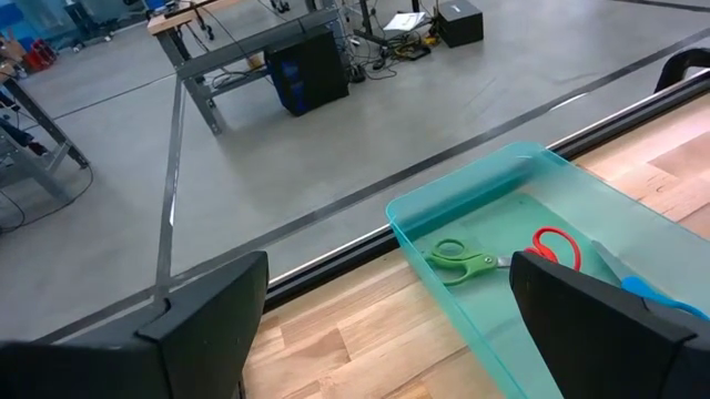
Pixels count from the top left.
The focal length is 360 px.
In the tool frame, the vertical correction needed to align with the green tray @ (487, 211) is 3.8 inches down.
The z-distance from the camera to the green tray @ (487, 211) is 16.5 inches.
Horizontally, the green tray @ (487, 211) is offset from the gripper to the right.
